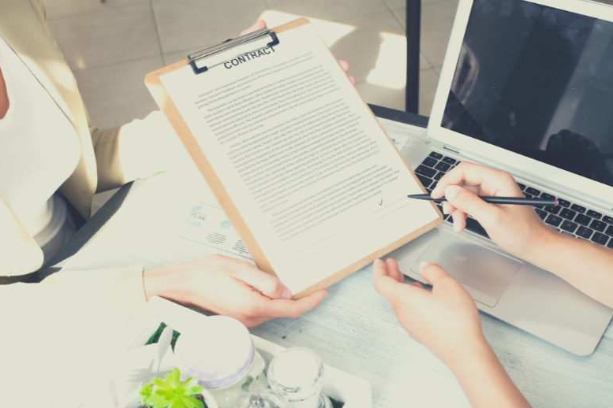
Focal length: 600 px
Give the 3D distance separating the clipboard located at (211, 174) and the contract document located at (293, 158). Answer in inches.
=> Roughly 3.7 inches.
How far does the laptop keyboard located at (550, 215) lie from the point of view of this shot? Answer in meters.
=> Somewhere near 0.717 meters.
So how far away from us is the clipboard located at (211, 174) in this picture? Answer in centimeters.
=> 64.3 centimeters or so.
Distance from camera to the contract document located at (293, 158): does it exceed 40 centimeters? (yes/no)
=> Yes
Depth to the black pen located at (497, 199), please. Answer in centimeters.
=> The depth is 63.0 centimeters.
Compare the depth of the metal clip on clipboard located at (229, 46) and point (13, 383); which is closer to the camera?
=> Closer: point (13, 383)
